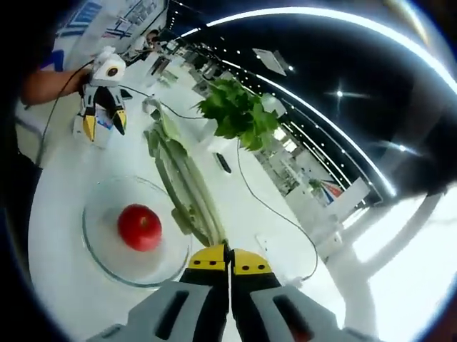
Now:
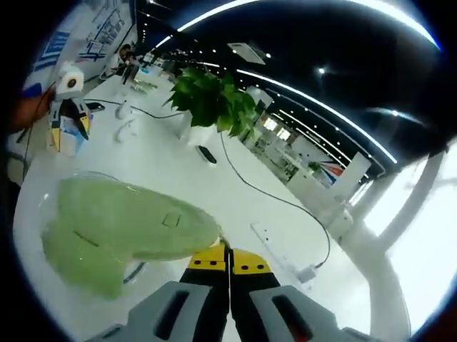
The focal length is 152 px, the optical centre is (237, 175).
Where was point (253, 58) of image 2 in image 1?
[275, 68]
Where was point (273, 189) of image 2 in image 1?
[275, 204]
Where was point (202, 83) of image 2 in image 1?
[233, 99]
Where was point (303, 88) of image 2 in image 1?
[317, 105]
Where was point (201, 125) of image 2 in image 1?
[224, 136]
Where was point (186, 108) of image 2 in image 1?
[213, 117]
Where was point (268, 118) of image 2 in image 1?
[278, 127]
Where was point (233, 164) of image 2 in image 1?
[243, 174]
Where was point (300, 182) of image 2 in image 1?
[299, 197]
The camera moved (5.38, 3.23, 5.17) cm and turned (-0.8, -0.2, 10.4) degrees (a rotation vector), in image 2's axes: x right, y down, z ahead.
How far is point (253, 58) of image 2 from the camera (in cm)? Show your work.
Match in image 1: (275, 68)
Lens distortion: too large to triangulate
Depth ≈ 312.1 cm
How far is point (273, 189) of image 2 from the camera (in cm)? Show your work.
Match in image 1: (275, 204)
Lens distortion: small
Corrected for the turn = (275, 204) rotated by (0.8, 0.2, -10.4) degrees = (280, 194)
Disparity in x = 280 - 273 = 7 px, too small to triangulate
Depth ≈ 79.6 cm
